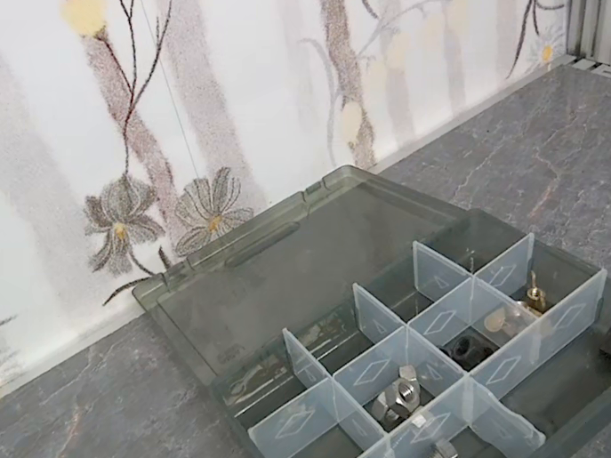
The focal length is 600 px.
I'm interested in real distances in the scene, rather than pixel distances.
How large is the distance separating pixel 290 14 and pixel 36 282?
36.1cm

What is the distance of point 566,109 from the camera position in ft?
2.474

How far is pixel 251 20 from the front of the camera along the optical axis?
23.60 inches

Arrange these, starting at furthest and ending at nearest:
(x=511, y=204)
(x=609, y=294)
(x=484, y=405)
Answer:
(x=511, y=204) > (x=609, y=294) > (x=484, y=405)

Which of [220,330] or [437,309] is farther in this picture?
[220,330]

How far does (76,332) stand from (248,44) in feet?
1.090

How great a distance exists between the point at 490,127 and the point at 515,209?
156 mm

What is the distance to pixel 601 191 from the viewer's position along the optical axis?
0.632m

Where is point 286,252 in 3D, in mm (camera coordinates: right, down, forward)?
(-23, 25, 632)

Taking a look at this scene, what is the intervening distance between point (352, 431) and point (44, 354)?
0.345 m

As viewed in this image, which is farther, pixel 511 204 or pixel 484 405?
pixel 511 204

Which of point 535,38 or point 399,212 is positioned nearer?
point 399,212

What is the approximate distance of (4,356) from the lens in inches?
22.29

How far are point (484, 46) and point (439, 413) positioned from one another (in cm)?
53.9

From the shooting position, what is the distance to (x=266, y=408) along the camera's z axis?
18.69 inches

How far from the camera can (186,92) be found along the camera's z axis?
58.6 centimetres

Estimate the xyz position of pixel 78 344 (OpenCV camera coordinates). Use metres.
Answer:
(-0.237, 0.113, 0.588)

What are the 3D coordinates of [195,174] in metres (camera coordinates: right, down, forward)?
(-0.120, -0.052, 0.628)

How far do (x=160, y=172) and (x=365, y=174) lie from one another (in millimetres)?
244

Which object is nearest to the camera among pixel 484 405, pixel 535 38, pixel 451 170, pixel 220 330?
pixel 484 405

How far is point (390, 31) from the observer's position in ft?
2.329

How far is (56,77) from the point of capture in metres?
0.507

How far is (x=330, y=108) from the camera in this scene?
70.1 centimetres
